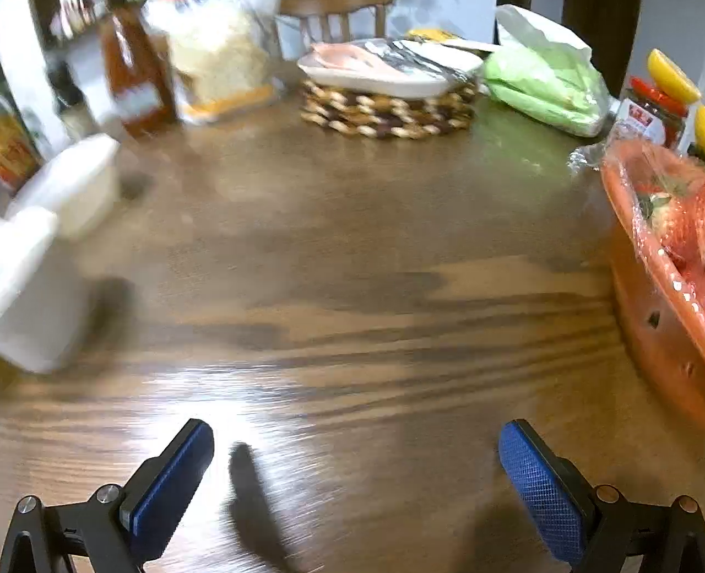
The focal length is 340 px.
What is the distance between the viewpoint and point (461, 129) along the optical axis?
0.907 ft

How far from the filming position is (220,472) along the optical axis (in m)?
0.109

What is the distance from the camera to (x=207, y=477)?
0.353 ft

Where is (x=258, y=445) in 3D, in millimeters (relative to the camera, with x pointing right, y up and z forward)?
(-37, -60, 117)

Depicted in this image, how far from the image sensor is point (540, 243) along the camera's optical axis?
17.9 cm

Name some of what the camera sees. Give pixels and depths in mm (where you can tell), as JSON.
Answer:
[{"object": "green bag", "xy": [542, 84], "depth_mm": 263}, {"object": "tray", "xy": [406, 87], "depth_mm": 230}, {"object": "orange strawberry colander", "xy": [701, 298]}, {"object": "cup-shaped bowl", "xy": [19, 298]}]

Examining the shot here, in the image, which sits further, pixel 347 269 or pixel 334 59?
pixel 334 59

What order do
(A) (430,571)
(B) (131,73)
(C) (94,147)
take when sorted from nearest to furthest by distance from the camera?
1. (A) (430,571)
2. (C) (94,147)
3. (B) (131,73)

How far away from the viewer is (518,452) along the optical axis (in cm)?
8.9

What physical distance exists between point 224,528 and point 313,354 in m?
0.081

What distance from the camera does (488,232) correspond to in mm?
186

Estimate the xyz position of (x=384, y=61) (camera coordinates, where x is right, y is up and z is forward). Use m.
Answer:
(0.028, 0.210, 0.264)

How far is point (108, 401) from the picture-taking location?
5.03 inches

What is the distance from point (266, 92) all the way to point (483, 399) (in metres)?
0.355

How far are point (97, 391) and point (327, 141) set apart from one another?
0.241m

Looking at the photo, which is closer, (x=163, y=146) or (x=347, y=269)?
(x=347, y=269)

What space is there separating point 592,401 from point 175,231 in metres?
0.255

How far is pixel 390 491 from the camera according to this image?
0.104m
